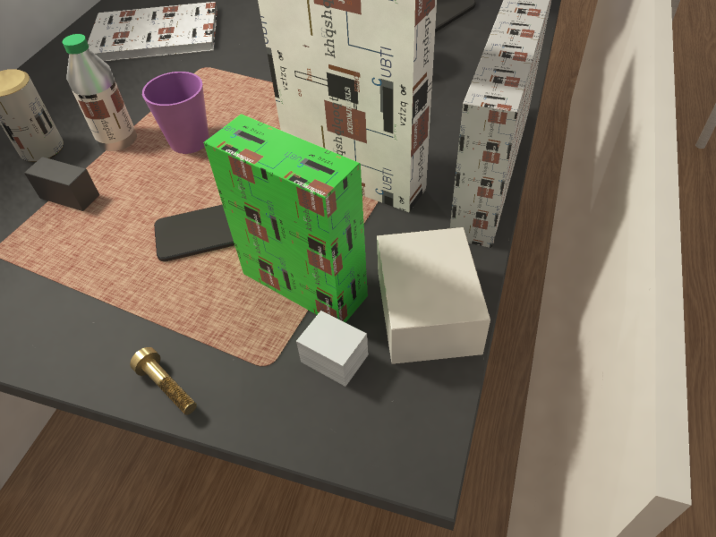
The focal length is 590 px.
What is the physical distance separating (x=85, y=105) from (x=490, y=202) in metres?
0.587

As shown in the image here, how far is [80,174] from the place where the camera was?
0.800m

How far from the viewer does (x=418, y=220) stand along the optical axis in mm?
784

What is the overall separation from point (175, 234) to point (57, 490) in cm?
80.5

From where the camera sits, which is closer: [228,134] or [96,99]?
[228,134]

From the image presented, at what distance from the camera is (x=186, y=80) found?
875 millimetres

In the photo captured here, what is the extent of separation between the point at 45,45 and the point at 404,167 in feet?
2.698

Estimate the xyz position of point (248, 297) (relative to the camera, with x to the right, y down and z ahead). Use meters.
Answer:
(-0.132, 0.035, 0.711)

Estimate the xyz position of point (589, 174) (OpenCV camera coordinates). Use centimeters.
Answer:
(41.5, -16.8, 105.9)

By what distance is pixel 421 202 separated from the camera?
0.806 meters

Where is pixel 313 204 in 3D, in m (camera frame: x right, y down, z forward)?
(-0.040, -0.058, 0.539)

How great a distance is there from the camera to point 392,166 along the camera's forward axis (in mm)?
746

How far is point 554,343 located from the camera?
3.428 feet

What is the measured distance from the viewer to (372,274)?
72.8cm

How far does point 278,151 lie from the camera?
1.852 ft

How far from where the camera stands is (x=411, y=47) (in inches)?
24.09

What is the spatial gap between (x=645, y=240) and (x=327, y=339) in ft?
1.047

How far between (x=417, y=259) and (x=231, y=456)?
0.282m

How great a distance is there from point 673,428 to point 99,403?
1.776 ft

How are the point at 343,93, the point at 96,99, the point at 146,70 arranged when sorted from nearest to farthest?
the point at 343,93, the point at 96,99, the point at 146,70

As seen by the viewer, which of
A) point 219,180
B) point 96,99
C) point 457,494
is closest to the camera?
point 457,494

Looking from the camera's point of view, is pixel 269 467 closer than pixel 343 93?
Yes
